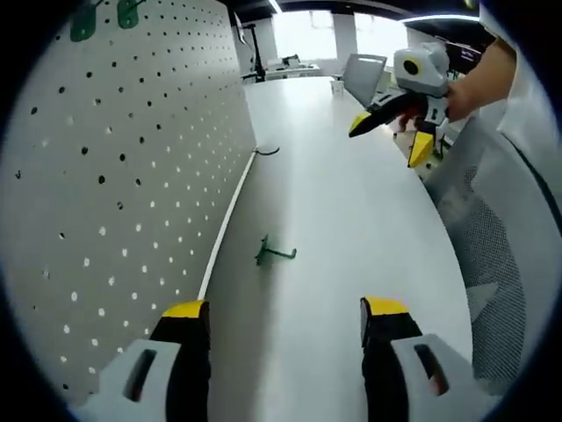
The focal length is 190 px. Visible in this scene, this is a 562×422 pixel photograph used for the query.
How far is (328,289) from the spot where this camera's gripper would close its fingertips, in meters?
0.095

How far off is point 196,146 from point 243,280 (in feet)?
0.570

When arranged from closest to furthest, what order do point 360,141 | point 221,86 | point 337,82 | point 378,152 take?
point 221,86 → point 378,152 → point 360,141 → point 337,82

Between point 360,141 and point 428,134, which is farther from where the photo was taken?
point 360,141

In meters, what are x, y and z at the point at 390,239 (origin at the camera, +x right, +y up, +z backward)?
(0.146, -0.034, -0.223)

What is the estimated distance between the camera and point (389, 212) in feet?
0.831

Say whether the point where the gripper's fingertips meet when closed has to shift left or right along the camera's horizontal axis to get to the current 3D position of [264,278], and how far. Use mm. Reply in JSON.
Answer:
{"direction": "left", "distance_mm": 20}

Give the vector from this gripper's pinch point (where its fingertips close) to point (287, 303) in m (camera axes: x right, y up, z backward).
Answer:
(0.007, -0.048, -0.066)

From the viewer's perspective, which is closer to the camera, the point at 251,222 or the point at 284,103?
the point at 251,222

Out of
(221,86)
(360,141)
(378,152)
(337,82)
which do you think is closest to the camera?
(221,86)

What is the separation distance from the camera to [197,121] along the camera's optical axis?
191 millimetres

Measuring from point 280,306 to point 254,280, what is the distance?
0.046 meters

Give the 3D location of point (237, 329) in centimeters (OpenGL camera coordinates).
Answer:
(-5.1, -12.7, -17.4)

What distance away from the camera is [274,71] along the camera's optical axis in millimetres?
2729

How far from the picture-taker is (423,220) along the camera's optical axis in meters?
0.232

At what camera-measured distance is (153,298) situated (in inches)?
4.87

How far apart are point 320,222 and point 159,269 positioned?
0.689 ft

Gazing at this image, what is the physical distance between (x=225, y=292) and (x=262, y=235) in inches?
3.71

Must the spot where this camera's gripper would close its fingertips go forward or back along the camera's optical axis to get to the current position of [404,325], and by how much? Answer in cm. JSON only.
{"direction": "back", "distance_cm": 6.0}

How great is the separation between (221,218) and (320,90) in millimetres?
992

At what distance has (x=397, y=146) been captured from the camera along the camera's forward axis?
38.2 centimetres

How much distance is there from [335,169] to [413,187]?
158 mm

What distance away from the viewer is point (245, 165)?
1.193ft

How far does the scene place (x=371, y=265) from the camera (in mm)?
205

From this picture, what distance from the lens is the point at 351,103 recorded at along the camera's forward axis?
2.143ft

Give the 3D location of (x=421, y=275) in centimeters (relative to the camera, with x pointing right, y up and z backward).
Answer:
(17.6, -7.7, -17.9)
